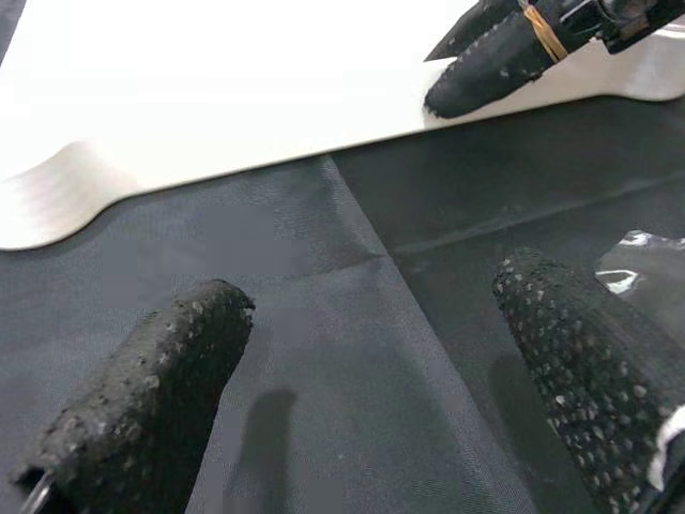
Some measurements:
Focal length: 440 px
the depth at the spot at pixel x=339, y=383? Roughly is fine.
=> About 13 cm.
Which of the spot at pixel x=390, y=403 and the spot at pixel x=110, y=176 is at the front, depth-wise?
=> The spot at pixel x=390, y=403.
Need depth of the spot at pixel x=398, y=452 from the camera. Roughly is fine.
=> About 12 cm.
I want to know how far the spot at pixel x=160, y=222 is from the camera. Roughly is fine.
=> About 17 cm.
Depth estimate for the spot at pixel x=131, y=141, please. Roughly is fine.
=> About 17 cm.
